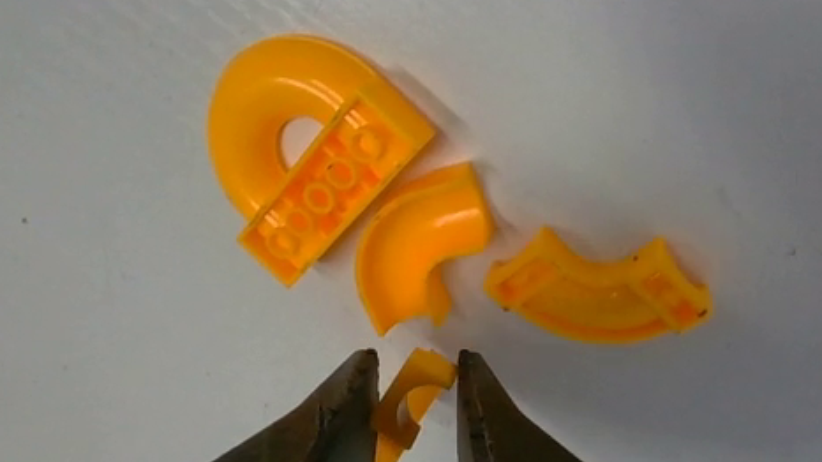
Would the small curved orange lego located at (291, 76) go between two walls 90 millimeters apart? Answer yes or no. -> yes
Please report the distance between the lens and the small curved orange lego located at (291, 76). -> The depth is 13.2 centimeters.
